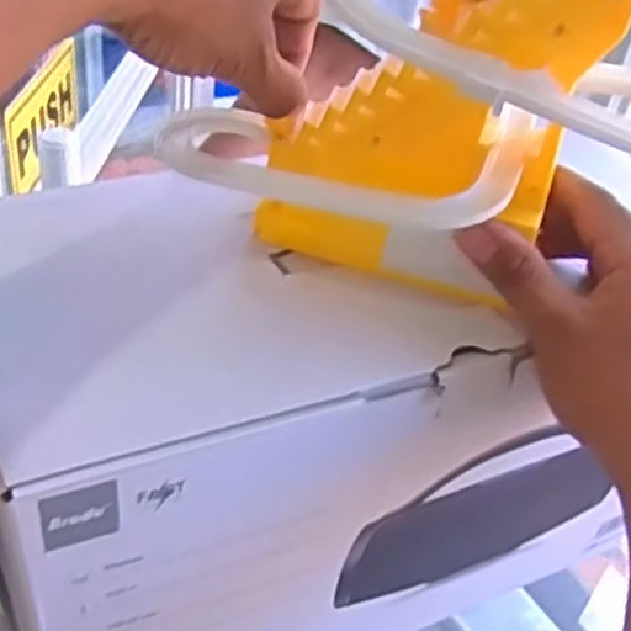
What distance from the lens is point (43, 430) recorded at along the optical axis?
0.327m

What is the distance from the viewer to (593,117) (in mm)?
351

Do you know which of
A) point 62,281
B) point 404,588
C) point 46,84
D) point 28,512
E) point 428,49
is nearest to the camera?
point 28,512

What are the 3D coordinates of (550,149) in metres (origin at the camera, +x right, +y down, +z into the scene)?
(0.099, -0.069, 0.389)

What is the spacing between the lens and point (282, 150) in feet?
1.419

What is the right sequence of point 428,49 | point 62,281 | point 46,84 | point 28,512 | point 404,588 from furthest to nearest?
point 46,84, point 404,588, point 62,281, point 428,49, point 28,512

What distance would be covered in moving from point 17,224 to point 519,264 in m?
0.236

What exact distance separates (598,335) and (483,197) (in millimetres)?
74

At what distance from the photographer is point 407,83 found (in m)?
0.395

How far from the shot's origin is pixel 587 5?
0.353 m

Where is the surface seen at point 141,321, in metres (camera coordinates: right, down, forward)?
(-0.079, 0.003, 0.391)

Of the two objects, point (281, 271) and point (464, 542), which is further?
point (464, 542)

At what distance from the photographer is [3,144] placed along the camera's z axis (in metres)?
0.792

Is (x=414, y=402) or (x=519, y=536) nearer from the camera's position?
(x=414, y=402)

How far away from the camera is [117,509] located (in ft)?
1.081

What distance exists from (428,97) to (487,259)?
7.4 cm

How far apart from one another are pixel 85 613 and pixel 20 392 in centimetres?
9.9

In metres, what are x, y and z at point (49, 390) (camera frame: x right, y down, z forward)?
(-0.107, 0.030, 0.345)

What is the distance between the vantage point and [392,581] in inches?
18.38

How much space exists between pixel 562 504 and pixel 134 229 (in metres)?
0.289

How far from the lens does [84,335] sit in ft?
1.236

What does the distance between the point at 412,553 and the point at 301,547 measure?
81 mm

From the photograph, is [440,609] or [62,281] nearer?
[62,281]
